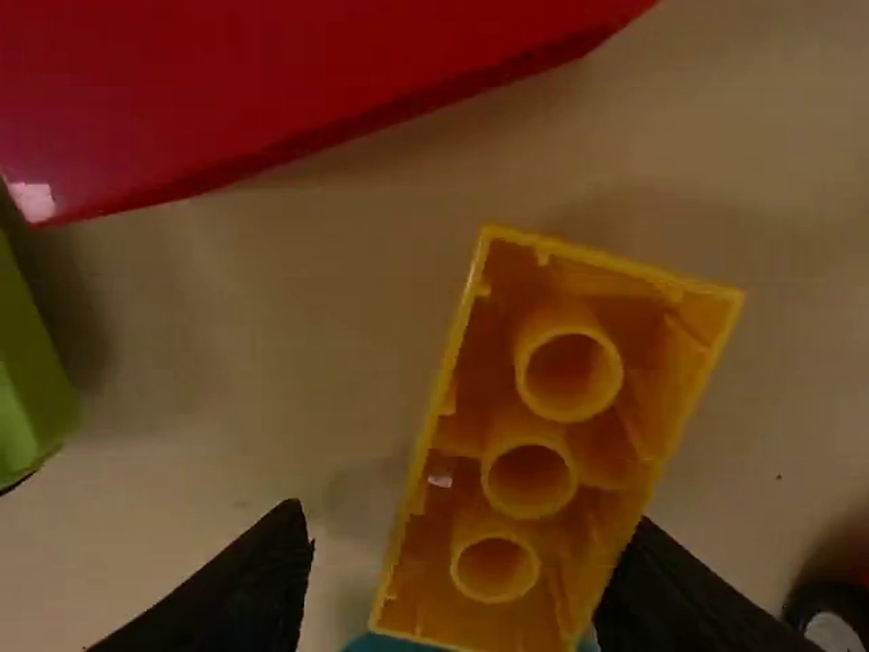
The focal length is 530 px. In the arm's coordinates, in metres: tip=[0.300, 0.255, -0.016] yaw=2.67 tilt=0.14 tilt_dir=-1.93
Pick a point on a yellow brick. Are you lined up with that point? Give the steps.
Yellow brick: pixel (531, 482)
Where the gripper would land: (448, 523)
Error right in the picture ≈ 0.012 m
Error up in the picture ≈ 0.016 m
Picture right, in the arm's axes = (cos(yaw), sin(yaw)) = (cos(2.67), sin(2.67)) = (-0.891, 0.454)
Picture up, in the arm's axes = (-sin(yaw), cos(yaw)) = (-0.454, -0.891)
Move = error right × picture right + error up × picture up = 0.012 × (-0.891, 0.454) + 0.016 × (-0.454, -0.891) = (-0.018, -0.009) m
Target = tip + move = (0.300, 0.255) + (-0.018, -0.009) = (0.282, 0.246) m
Distance to move = √((-0.018)² + (-0.009)²) = 0.02012 m
Lined up (within 0.02 m)? 0.02012 ≥ 0.02, so no
